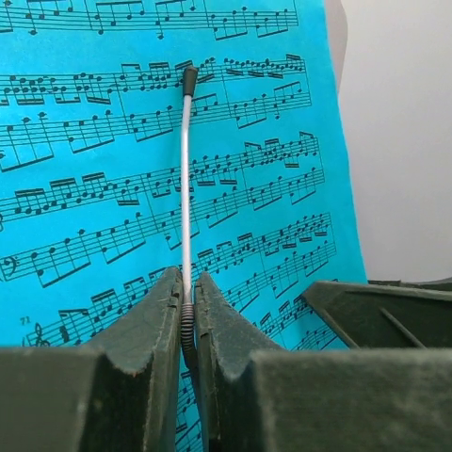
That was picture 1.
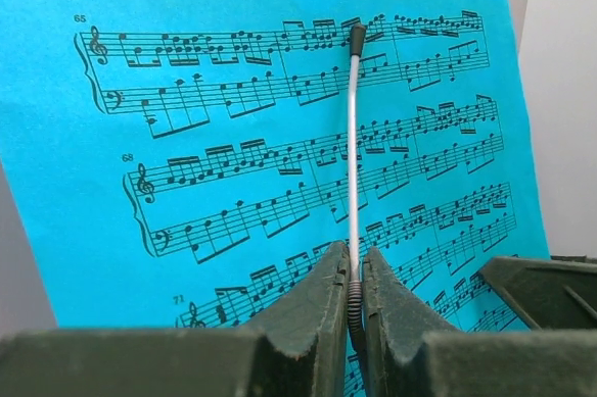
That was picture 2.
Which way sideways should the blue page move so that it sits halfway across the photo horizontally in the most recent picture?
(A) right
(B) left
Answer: A
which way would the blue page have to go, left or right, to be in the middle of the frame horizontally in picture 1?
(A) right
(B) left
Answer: A
